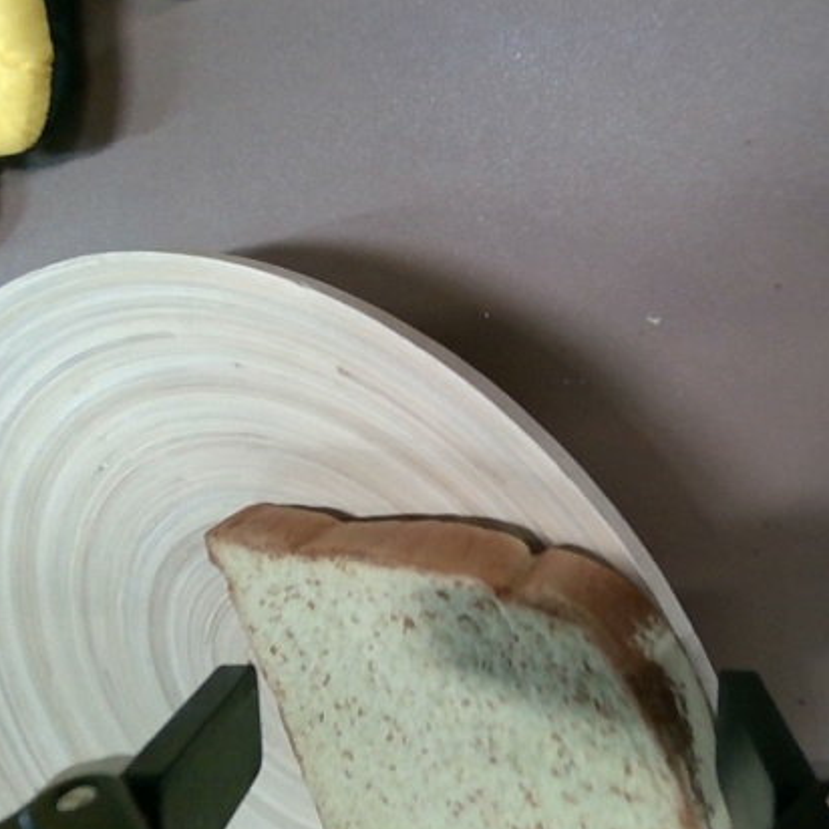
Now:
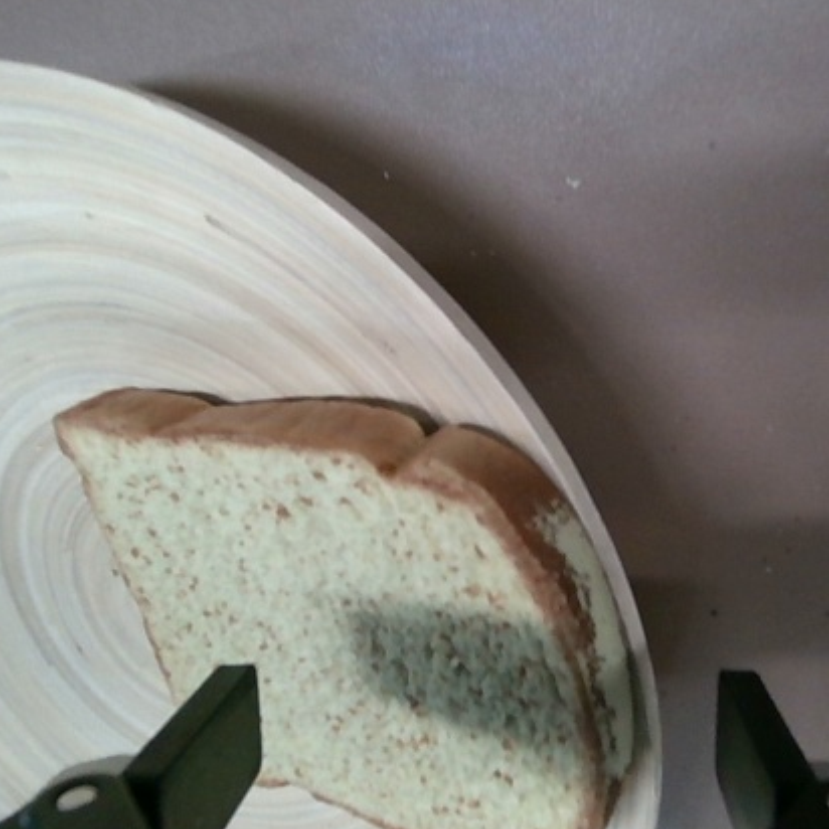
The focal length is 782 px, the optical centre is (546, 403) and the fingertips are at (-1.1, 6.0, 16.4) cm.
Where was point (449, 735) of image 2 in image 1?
[561, 824]
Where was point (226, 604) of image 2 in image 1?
[355, 699]
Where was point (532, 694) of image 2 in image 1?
[637, 790]
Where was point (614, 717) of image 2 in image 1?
[712, 813]
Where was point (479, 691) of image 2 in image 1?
[589, 785]
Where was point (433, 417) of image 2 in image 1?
[538, 537]
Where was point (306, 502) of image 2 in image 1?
[431, 616]
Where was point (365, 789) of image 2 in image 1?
out of view
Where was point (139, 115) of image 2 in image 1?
[286, 293]
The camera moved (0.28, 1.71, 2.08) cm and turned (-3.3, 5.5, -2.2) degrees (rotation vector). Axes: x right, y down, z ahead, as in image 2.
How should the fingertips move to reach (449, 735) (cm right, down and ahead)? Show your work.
Same point in image 1: (561, 824)
Lens distortion: small, but the parallax is too slight for a reliable depth
Depth ≈ 16.2 cm
Right of the camera = (x − centre x) × depth ÷ focal length = (449 − 546) × 16.2 ÷ 782 = -2.0 cm
Down from the camera = (y − centre y) × depth ÷ focal length = (735 − 403) × 16.2 ÷ 782 = 6.9 cm
From the fingertips = (right, down, depth) − fingertips = (-2.0, 6.9, 16.2) − (-1.1, 6.0, 16.4) = (-0.9, 0.9, -0.2) cm
Is that point where the fingertips would close? yes
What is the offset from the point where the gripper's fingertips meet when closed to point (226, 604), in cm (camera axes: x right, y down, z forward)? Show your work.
Same point in image 1: (355, 699)
Lens distortion: small
Without the rotation = (355, 699) rotated by (3.3, -5.5, 2.2) degrees = (267, 647)
Parallax in y = 647 − 604 = 43 px
Pixels from centre = 647 − 403 = 244 px
Depth = (focal length × move down − pixels from centre × move ahead) ÷ parallax = (782 × 1.71 − 244 × 2.08) ÷ 43 = (1337.22 − 507.52) ÷ 43 = 829.7 ÷ 43 = 19.3 cm
Right of the camera = (x − centre x) × depth ÷ focal length = (226 − 546) × 19.3 ÷ 782 = -7.9 cm
Down from the camera = (y − centre y) × depth ÷ focal length = (604 − 403) × 19.3 ÷ 782 = 5.0 cm
From the fingertips = (right, down, depth) − fingertips = (-7.9, 5.0, 19.3) − (-1.1, 6.0, 16.4) = (-6.8, -1.0, 2.9) cm
Is that point where the fingertips would close? no
